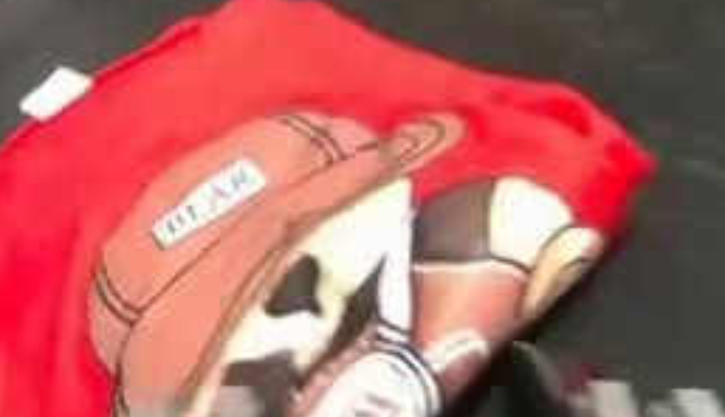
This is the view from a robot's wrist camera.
Find the distance between pixel 579,288 and the camera. A rough figure will do. 276 mm.
Find the distance between pixel 520,136 and the camera. A rough figure will do. 264 mm.
Find the distance between pixel 368,9 and the camera. A rough figure will do. 483 mm.
Find the distance between pixel 653,260 and the camera. A rough figure will do. 272 mm.
